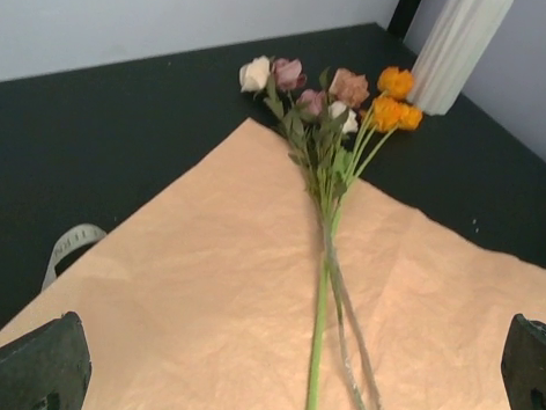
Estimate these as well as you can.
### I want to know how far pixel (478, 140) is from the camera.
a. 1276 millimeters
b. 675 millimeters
b.

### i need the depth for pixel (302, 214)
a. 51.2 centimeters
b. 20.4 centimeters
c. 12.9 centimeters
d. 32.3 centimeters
a.

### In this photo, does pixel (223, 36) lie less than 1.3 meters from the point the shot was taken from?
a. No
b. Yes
b.

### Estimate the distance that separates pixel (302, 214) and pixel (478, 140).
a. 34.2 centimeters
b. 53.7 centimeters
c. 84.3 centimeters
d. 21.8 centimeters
a.

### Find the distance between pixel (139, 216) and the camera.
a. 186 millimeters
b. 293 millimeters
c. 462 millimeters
c.

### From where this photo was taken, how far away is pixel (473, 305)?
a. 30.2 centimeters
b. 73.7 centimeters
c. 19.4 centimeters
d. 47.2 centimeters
d.

